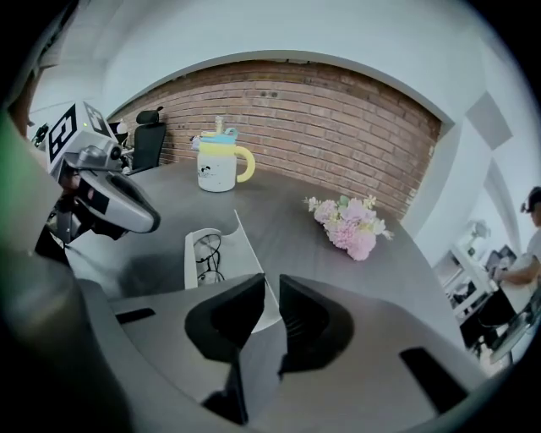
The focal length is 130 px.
| camera range to the spot at pixel (346, 250) | 25 cm |
| the spot at pixel (303, 157) range from camera | 72 cm |
| the spot at pixel (260, 240) z-depth | 24 cm |
| the spot at pixel (303, 157) to the spot at pixel (382, 283) dist | 72 cm |
| the spot at pixel (224, 184) vs the spot at pixel (180, 276) depth delta | 22 cm |
| depth order the spot at pixel (354, 161) vs the spot at pixel (382, 283) - farther | the spot at pixel (354, 161) |
| est. distance the spot at pixel (354, 161) to the spot at pixel (346, 250) | 64 cm |
